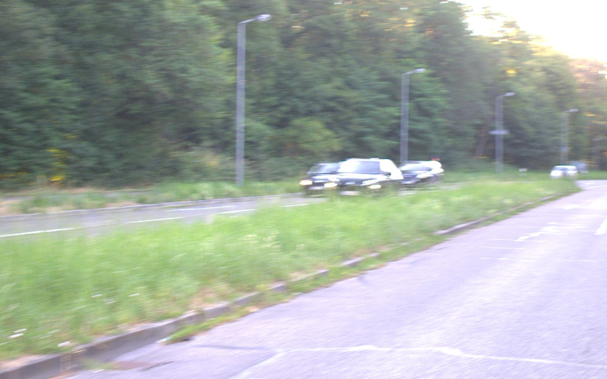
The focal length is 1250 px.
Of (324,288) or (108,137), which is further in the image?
(108,137)

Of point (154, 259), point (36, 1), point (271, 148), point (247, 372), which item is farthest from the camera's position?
point (271, 148)

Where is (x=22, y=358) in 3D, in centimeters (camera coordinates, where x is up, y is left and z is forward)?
(-118, 197, 877)

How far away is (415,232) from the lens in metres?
23.2

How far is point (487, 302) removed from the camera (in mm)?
14149

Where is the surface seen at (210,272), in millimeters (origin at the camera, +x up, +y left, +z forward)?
(-882, 993, 13279)

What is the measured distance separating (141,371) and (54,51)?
31.5 m

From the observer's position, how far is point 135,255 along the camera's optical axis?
12092mm

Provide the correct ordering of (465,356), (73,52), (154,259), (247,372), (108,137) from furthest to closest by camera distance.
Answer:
(108,137), (73,52), (154,259), (465,356), (247,372)

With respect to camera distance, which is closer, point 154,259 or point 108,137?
point 154,259

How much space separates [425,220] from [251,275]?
12663 millimetres

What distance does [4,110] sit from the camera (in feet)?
128

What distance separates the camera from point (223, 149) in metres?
65.3

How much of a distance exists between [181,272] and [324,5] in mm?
67124

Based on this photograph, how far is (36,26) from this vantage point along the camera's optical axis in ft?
128

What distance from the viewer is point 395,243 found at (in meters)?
21.0

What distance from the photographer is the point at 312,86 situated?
7850 centimetres

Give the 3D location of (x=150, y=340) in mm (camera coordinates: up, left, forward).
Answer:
(-1265, 1283, 10501)

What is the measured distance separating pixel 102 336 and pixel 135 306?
73 cm

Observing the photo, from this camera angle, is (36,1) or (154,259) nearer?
(154,259)

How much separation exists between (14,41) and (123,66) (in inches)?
342

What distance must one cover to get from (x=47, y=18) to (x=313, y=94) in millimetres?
37415

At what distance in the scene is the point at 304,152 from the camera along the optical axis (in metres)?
74.7
